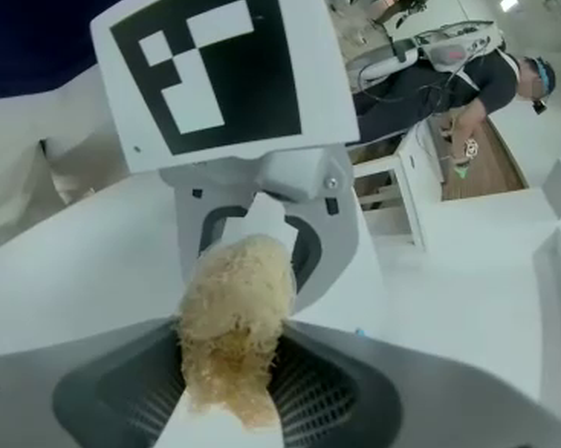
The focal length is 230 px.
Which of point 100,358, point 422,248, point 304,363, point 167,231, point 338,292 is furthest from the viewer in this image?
point 422,248

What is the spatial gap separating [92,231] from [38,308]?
0.345 feet

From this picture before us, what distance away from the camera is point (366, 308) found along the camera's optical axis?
2.069 ft

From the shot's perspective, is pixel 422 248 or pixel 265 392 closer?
pixel 265 392

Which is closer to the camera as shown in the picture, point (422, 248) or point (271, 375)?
point (271, 375)

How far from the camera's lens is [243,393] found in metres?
0.10

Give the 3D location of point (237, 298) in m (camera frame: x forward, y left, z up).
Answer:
(0.096, 0.018, -0.033)

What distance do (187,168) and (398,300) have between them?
4.646ft

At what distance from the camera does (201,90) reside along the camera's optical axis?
0.06 m

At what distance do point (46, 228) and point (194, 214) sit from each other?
0.20 meters

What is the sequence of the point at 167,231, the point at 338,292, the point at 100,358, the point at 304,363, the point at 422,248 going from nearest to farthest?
the point at 100,358 < the point at 304,363 < the point at 167,231 < the point at 338,292 < the point at 422,248

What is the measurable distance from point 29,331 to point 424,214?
5.068 ft

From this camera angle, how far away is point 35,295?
151 millimetres

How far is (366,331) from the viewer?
625 mm

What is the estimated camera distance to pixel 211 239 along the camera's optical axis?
0.16 metres

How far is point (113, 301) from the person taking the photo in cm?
21.3

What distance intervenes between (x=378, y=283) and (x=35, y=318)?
77.4 cm

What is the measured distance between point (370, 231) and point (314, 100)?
177.5cm

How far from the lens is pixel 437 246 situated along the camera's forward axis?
1.39m

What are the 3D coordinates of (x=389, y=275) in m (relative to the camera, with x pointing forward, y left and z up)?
(1.444, -0.687, -0.326)

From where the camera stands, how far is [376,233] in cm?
165.8

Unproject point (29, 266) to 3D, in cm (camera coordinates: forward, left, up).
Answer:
(15.0, 25.3, -5.2)
